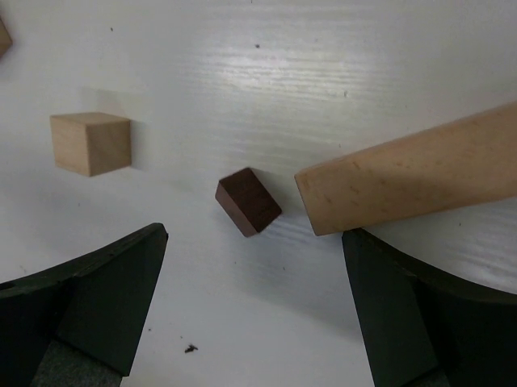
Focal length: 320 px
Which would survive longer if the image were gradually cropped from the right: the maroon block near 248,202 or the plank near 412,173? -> the maroon block
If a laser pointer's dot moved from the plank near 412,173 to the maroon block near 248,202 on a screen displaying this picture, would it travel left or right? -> left
